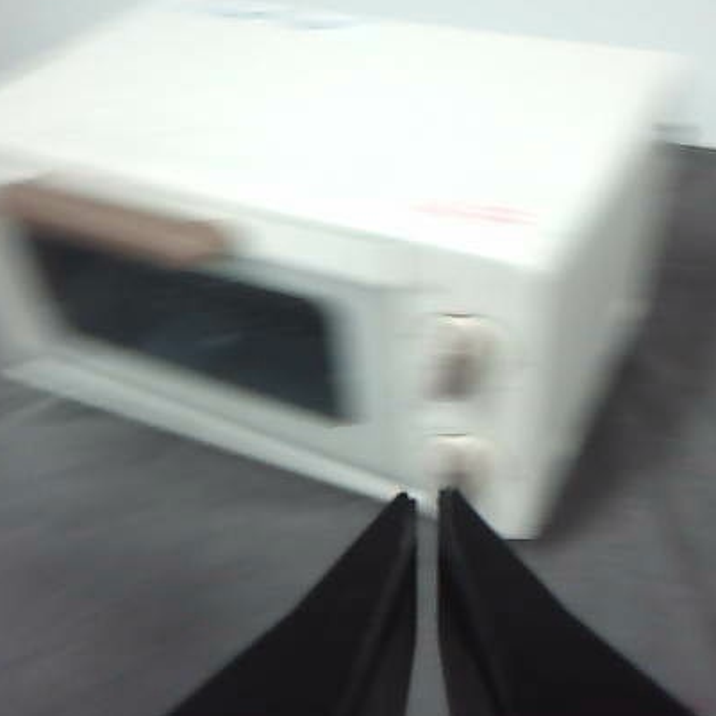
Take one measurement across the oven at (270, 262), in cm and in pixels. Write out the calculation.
Physical size: about 27.4 cm
Endpoints: (237, 452), (315, 14)
Size in the image = sqrt((315 - 237)^2 + (452 - 14)^2) = 445 px
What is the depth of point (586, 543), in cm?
43.9
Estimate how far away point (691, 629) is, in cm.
39.9
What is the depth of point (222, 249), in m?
0.353
